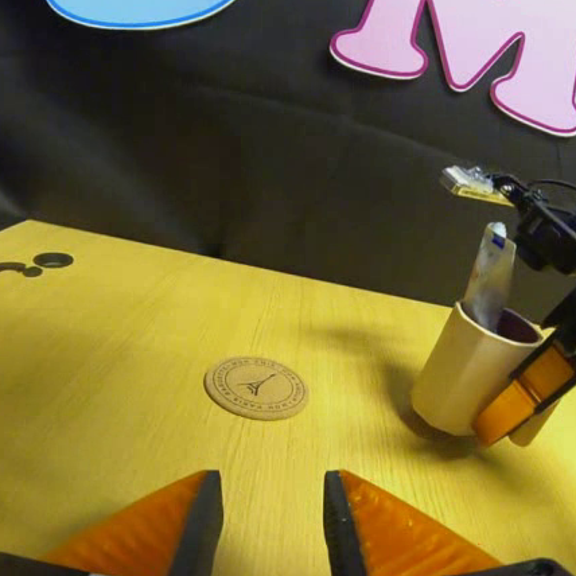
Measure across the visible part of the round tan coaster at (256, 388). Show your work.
Actual size ≈ 9.2 cm
Edge pixels: (203, 388), (307, 388)
Size in pixels = 307 - 203 = 104 px
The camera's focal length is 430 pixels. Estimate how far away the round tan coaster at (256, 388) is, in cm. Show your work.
Distance = focal length × actual size / size in pixels = 430 × 9.2 / 104 = 38.0 cm
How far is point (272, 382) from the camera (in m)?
0.373
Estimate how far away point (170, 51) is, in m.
0.436
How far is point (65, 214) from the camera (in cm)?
61.0
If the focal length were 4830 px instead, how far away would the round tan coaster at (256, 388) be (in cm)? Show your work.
Distance = focal length × actual size / size in pixels = 4830 × 9.2 / 104 = 427.3 cm
